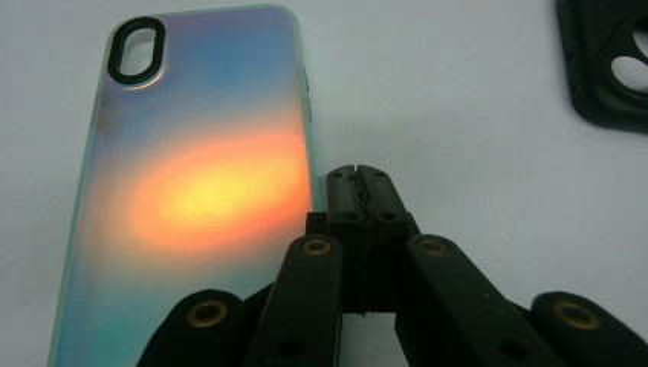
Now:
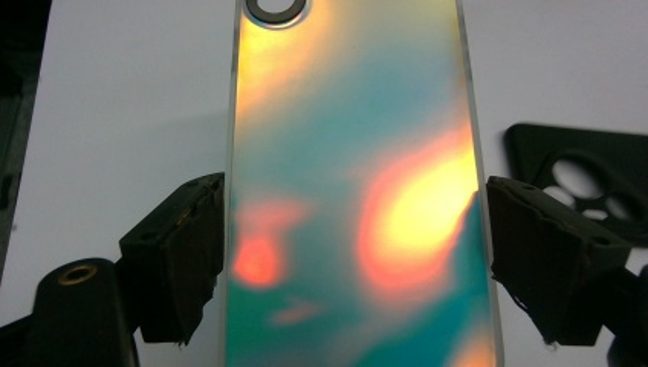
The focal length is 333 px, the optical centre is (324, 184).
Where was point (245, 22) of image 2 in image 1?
moved
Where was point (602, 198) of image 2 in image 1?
out of view
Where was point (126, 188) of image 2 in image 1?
[25, 45]
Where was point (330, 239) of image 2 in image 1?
out of view
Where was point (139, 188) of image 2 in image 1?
[45, 46]
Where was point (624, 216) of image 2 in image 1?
out of view
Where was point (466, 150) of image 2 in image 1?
moved
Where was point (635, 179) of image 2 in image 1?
out of view
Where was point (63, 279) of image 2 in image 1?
on the gripper
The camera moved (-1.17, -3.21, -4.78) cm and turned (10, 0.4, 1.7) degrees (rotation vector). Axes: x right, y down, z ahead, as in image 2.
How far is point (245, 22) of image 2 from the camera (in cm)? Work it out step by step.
Same point in image 1: it moved, so can't triangulate
Depth: about 9.1 cm
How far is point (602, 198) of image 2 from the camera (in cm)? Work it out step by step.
Same point in image 1: out of view, so can't triangulate
Depth: about 17.8 cm
